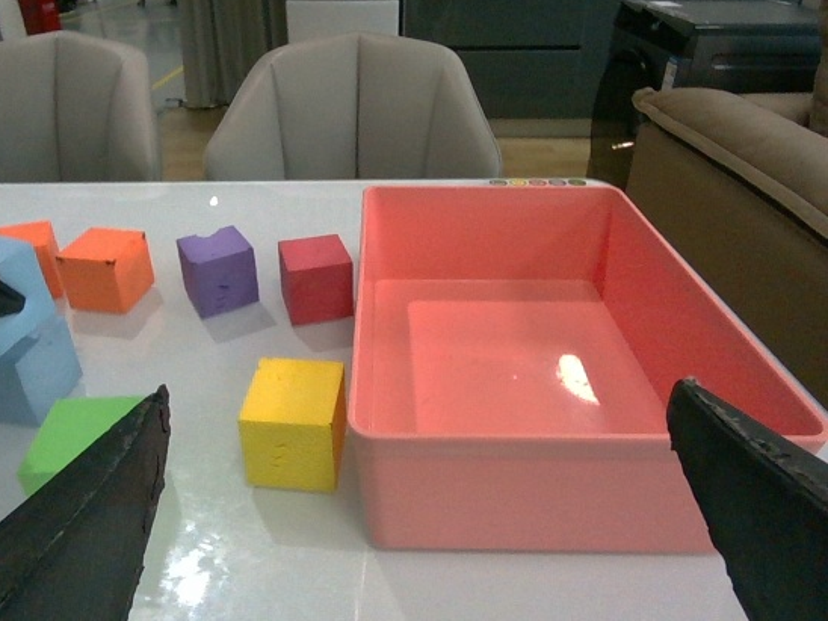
The blue block at (14, 390) lies roughly 42.5 cm from the fingertips.
Compared with the jaws, the yellow cube is off to the left.
In the pointing direction, the distance still to close between the jaws and the yellow cube is 20.2 cm.
